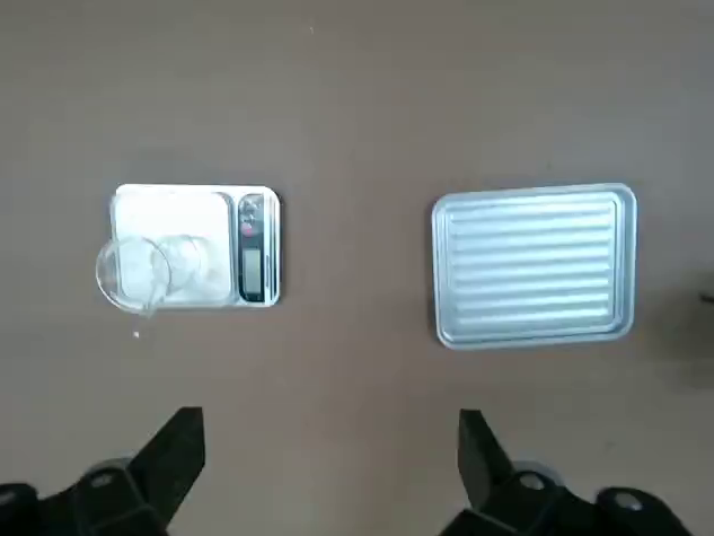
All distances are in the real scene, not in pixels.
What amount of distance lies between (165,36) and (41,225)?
0.285 metres

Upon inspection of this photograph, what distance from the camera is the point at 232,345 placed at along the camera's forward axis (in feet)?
1.902

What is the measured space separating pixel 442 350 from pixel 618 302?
238 millimetres

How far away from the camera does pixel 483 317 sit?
0.573m

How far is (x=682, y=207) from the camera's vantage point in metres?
0.556

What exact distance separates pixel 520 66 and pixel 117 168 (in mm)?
515

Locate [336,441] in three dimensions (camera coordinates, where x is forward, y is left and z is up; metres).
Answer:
(0.597, 0.028, -0.239)

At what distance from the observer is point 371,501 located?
608 millimetres

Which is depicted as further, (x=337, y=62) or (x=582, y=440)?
(x=582, y=440)

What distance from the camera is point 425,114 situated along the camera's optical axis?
541 millimetres

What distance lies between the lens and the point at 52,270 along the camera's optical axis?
0.565 meters

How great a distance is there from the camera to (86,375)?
58.3 centimetres

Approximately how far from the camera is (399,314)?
57.5 centimetres

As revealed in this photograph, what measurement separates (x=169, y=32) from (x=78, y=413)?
51.2 centimetres

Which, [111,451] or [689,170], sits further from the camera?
[111,451]

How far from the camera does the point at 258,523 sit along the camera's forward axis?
0.612 meters

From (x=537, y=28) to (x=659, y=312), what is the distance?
39.5cm

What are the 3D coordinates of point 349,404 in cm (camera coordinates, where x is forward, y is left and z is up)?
(59.1, 1.1, -18.5)

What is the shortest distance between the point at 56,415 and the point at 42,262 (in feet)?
0.692

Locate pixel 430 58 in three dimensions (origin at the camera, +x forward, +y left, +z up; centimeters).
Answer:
(53.3, -8.9, 25.5)

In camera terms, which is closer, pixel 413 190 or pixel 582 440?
pixel 413 190
